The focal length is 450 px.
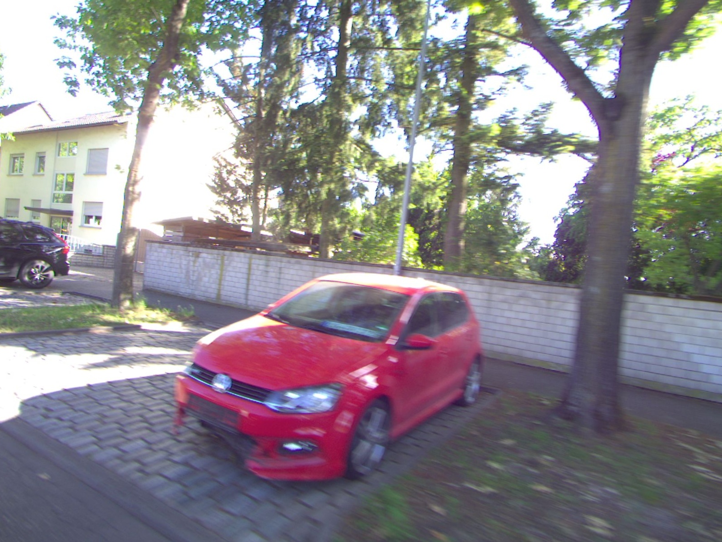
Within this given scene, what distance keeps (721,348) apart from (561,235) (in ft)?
41.6

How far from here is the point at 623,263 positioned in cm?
423

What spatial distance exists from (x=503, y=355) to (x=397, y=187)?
239 inches

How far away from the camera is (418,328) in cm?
414

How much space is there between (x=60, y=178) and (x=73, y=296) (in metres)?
19.6

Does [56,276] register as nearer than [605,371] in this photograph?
No

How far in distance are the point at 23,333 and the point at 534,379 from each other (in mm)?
7592

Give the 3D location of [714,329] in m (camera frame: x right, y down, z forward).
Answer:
(5.10, 0.81, 6.36)

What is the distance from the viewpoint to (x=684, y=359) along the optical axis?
21.4 feet

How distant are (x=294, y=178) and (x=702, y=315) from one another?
7.96 m

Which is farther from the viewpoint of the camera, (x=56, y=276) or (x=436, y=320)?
(x=56, y=276)

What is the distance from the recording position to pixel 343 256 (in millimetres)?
9776

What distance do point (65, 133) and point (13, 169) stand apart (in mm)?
6918

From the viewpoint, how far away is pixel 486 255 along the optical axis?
8399 mm

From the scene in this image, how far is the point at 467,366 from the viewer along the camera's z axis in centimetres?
509

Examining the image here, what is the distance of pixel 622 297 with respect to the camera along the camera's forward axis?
4235 mm

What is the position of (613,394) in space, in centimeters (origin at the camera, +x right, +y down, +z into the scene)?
(244, 115, 424)

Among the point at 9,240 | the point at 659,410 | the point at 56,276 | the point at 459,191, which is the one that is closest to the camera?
the point at 659,410

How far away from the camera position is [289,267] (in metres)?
10.5

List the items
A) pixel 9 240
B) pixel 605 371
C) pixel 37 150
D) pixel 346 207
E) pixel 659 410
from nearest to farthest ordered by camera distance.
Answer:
pixel 605 371 → pixel 659 410 → pixel 346 207 → pixel 9 240 → pixel 37 150

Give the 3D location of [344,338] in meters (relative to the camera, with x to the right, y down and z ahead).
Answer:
(-0.13, 0.53, 3.56)

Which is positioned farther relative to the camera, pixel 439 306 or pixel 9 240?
pixel 9 240

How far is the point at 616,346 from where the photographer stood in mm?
4251
